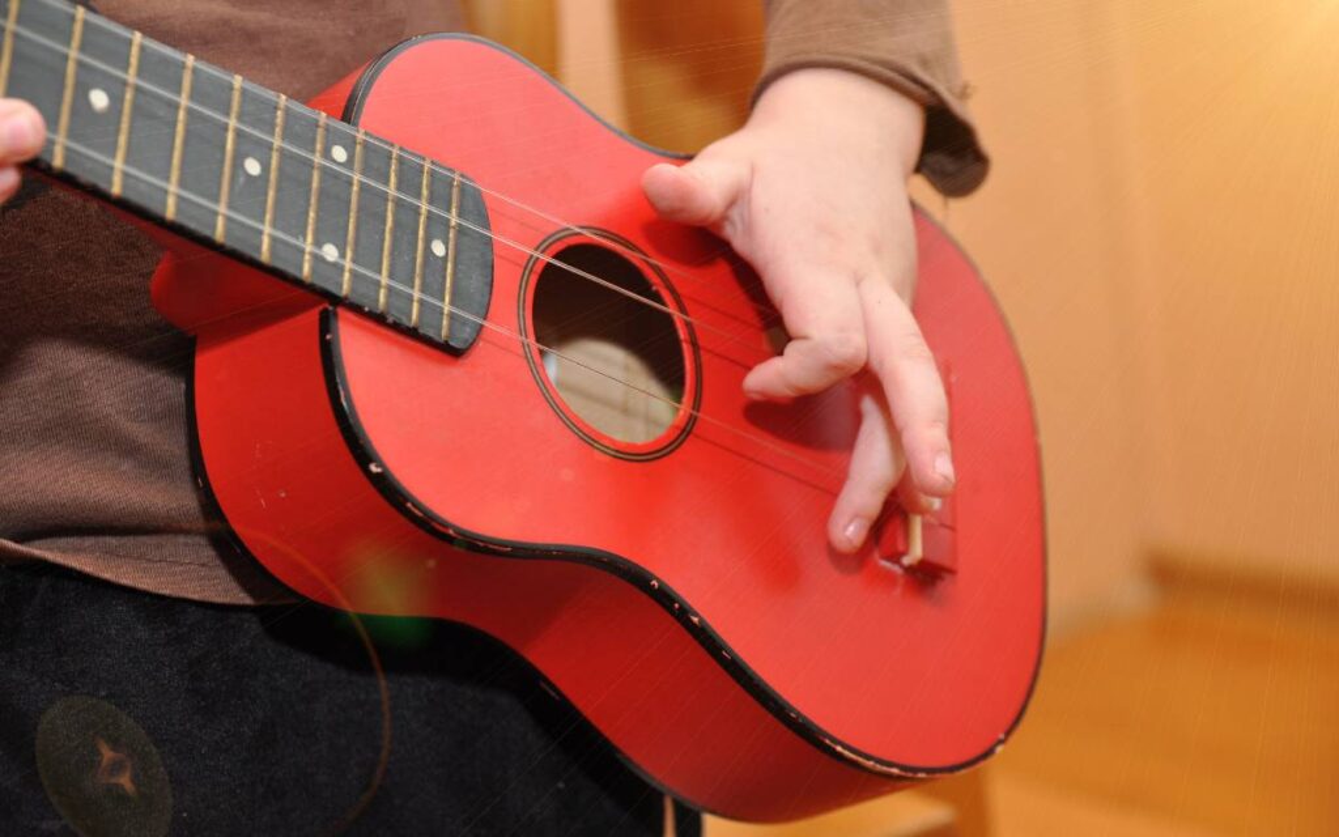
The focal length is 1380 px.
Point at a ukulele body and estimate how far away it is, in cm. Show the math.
Position in the image: (610, 518)
Edges: (174, 258), (1024, 700)
Size in the image = √((1024 - 174)² + (700 - 258)²) = 958 px
Real size ≈ 24.6 cm
Distance from the camera = focal length · real size / size in the image = 1380 · 24.6 / 958 = 35.4 cm
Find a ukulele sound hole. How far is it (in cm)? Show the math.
Position in the image: (610, 343)
Edges: (564, 249), (650, 440)
Size in the image = √((650 - 564)² + (440 - 249)²) = 209 px
Real size ≈ 5.8 cm
Distance from the camera = focal length · real size / size in the image = 1380 · 5.8 / 209 = 38.3 cm
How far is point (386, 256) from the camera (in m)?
0.308
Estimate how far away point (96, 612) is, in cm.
33.6
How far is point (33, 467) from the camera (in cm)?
31.8
